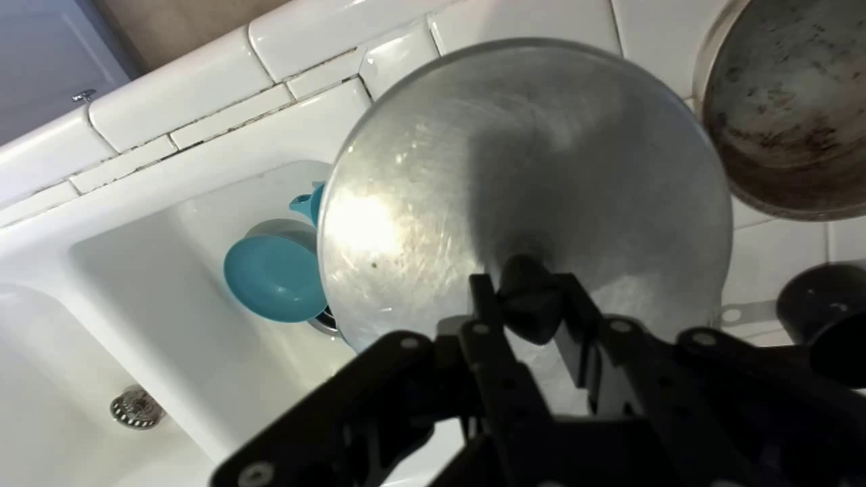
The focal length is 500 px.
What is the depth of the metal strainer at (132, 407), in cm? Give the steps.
True span ~ 7.7 cm
Edge pixels: (120, 395), (152, 427)
Span in the image = sqrt((152 - 120)**2 + (427 - 395)**2) = 45 px
Distance = focal length * true span / span in the image = 500 * 7.7 / 45 = 85.6 cm
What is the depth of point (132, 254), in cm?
56.1
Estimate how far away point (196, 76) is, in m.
0.358
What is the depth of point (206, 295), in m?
0.654
